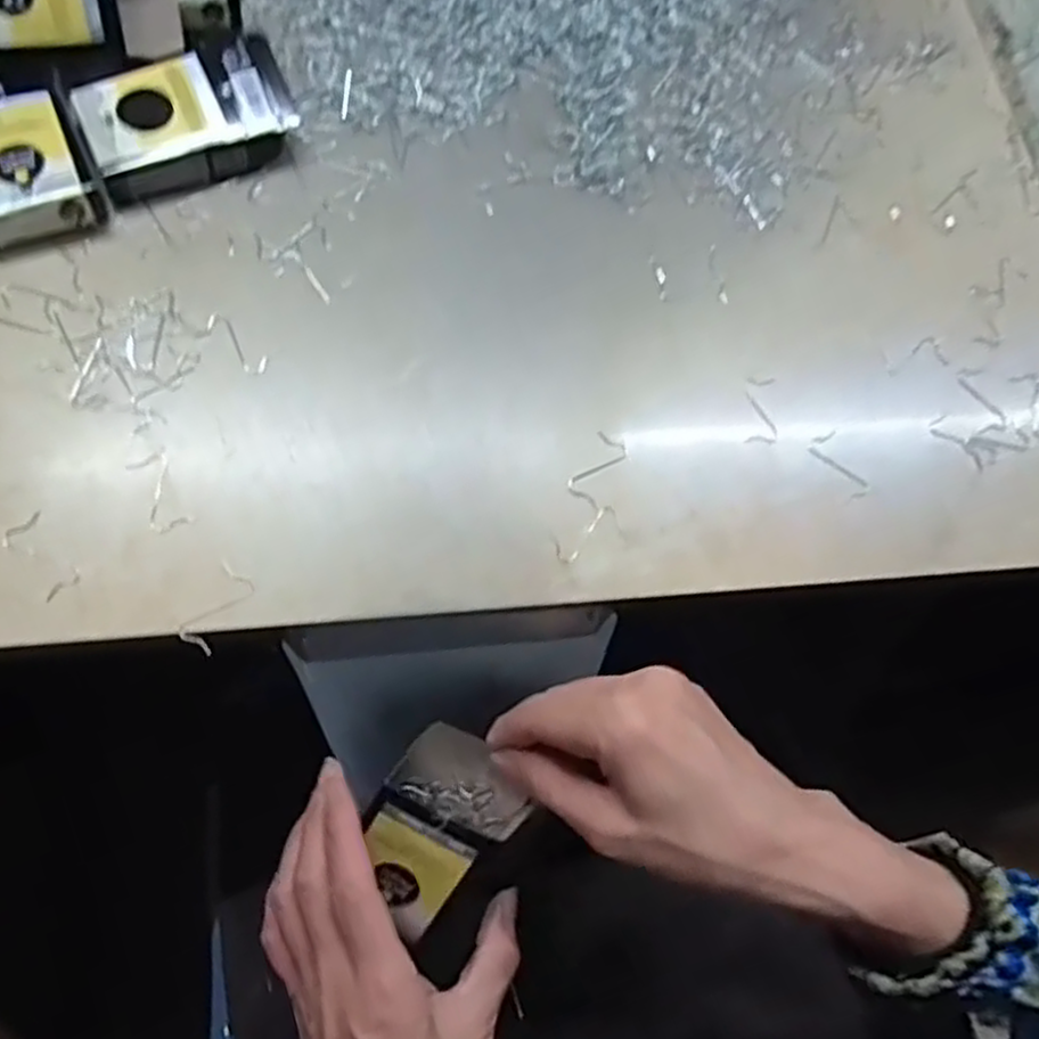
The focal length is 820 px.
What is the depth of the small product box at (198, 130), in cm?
40.2
